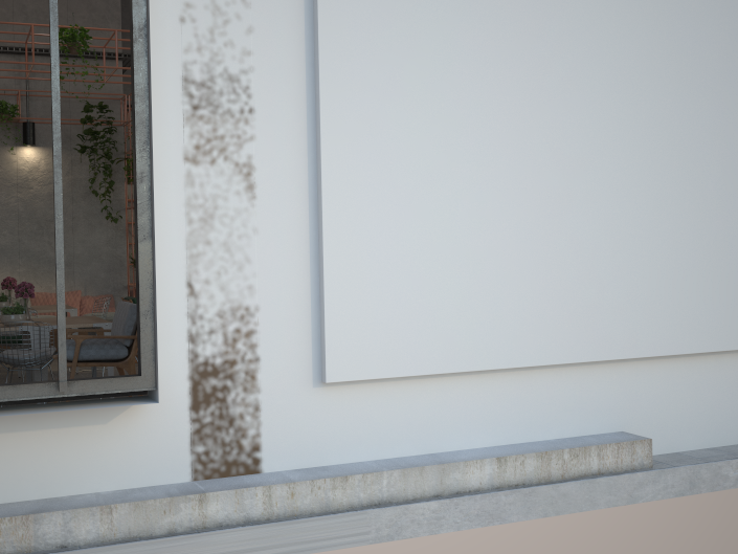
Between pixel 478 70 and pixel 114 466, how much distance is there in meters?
3.32

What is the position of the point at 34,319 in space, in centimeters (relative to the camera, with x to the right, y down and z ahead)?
(-355, 46, 970)

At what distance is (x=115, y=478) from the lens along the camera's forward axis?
5.16 metres

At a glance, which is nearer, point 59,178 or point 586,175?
point 59,178

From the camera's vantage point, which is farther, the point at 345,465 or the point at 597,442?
the point at 597,442

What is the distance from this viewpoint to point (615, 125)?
6.47 m

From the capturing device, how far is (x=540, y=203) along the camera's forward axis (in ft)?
20.4

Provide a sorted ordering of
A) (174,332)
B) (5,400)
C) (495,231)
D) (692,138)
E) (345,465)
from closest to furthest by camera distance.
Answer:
(5,400) → (174,332) → (345,465) → (495,231) → (692,138)

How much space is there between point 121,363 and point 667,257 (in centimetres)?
414

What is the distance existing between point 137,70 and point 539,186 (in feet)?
9.05

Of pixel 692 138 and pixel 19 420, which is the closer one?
pixel 19 420

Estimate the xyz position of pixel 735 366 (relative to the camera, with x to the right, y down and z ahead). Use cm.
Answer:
(272, 66, 706)

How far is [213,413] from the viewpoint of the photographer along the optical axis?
17.7 feet

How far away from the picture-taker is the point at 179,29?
5.26m

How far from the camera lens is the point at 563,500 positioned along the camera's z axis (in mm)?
6005

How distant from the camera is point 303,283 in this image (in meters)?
5.61

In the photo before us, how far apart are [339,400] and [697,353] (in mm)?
2844

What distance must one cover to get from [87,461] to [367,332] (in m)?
1.81

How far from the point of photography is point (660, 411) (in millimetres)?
6772

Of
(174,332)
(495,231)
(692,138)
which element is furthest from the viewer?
(692,138)

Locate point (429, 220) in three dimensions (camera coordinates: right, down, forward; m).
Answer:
(0.38, -0.36, 5.88)

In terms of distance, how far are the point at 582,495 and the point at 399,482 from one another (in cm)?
129

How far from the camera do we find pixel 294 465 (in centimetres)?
561
